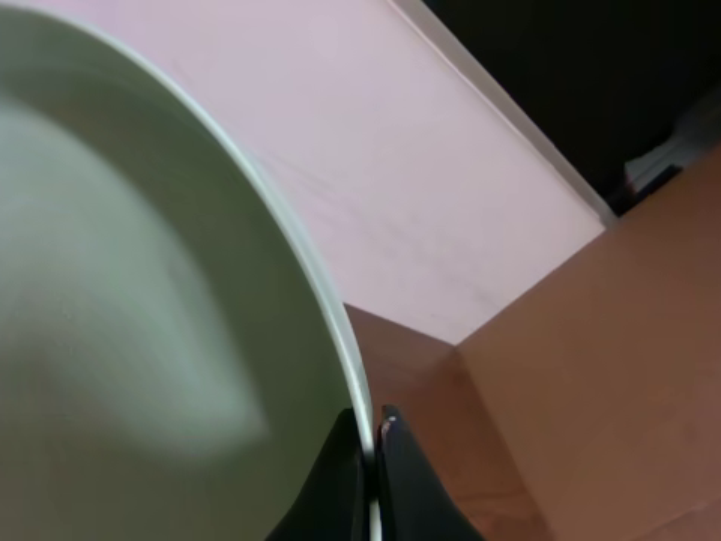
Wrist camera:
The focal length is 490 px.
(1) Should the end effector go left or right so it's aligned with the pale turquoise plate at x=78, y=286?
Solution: left
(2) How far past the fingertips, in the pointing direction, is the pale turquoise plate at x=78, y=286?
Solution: 40 mm
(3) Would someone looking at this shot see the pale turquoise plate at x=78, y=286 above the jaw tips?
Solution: yes
